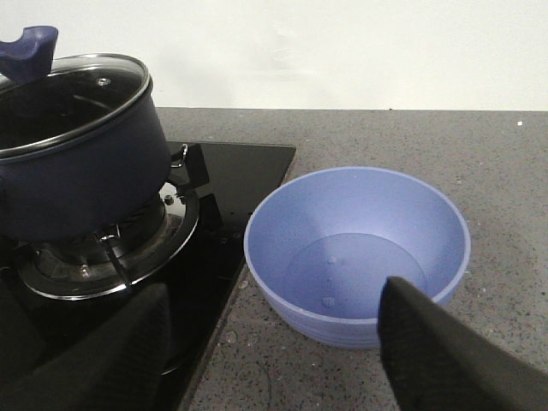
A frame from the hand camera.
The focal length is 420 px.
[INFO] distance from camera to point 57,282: 36.6 cm.
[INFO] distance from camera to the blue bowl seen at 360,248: 35.0 cm.
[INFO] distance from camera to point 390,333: 10.5 cm.
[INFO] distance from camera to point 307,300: 31.9 cm.
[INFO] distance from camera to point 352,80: 54.8 cm.
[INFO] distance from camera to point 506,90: 50.7 cm.
